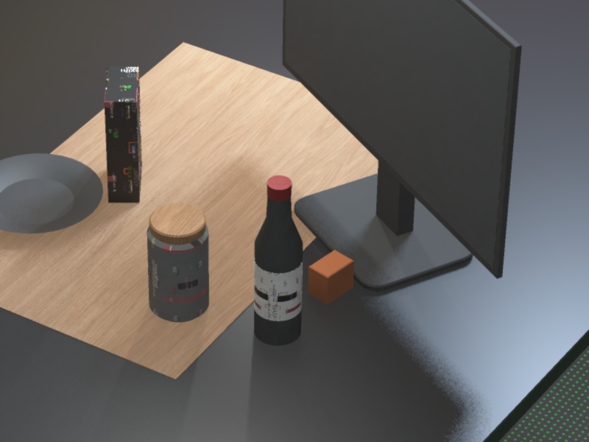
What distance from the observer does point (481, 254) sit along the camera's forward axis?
9.671 ft

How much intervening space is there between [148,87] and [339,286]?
55.2 centimetres

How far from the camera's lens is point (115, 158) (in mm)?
3188

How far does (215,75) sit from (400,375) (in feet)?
2.33

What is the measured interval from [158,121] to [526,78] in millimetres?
547

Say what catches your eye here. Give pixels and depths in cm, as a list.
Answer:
- box [123, 134]: 316.5 cm
- block [330, 277]: 304.2 cm

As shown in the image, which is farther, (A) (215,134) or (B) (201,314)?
(A) (215,134)

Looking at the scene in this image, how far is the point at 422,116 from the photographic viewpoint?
2980mm

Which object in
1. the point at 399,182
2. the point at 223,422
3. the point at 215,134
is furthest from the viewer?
the point at 215,134

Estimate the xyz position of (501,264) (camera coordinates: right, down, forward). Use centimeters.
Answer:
(25.4, 5.4, 292.1)

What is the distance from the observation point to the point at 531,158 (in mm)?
3333

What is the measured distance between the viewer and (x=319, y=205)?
321.7cm

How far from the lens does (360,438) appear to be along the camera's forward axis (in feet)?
9.39

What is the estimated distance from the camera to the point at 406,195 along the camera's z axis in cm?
313.2

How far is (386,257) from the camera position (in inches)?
123.16

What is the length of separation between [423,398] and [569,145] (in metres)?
0.59

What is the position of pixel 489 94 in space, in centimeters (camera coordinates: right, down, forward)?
(23.0, -14.9, 281.3)

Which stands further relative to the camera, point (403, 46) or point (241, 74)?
point (241, 74)
